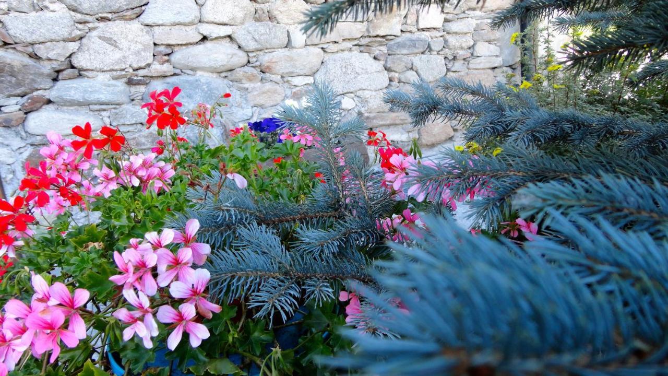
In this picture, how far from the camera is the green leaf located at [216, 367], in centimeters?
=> About 35.4 centimeters
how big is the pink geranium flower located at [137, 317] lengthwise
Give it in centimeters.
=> About 4.5 centimeters
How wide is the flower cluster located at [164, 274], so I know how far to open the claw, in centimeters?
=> About 8.6 centimeters
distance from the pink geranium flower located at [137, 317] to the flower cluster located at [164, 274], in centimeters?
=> About 3.7 centimeters
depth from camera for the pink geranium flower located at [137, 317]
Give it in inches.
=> About 13.2 inches
